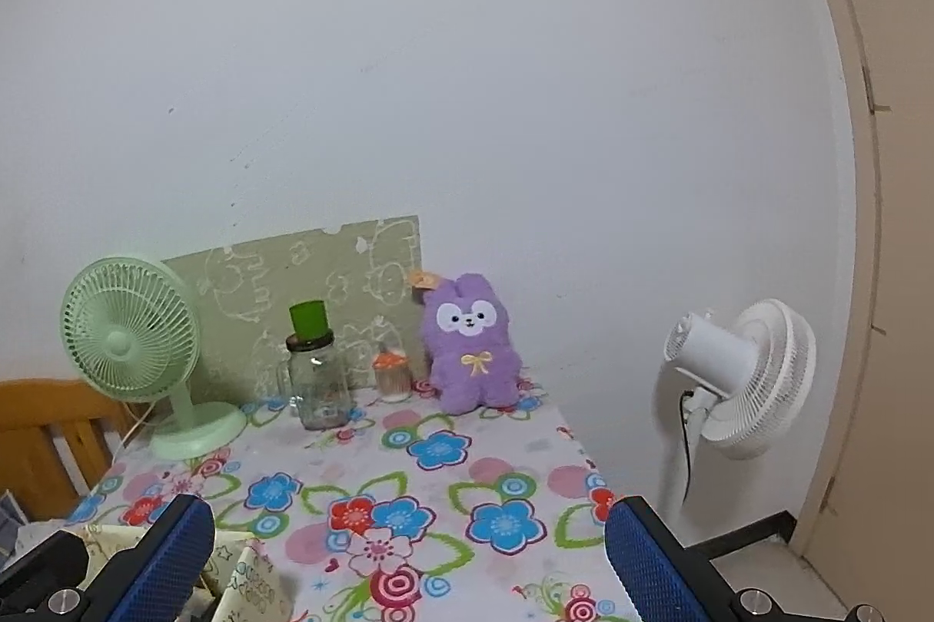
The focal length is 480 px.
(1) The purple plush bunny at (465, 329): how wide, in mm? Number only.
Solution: 123
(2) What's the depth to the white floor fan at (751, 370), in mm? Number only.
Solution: 630
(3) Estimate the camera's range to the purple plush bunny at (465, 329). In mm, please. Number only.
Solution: 692
